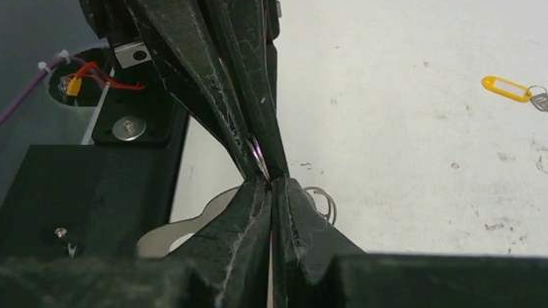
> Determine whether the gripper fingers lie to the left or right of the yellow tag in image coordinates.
left
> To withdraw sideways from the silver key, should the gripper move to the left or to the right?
left
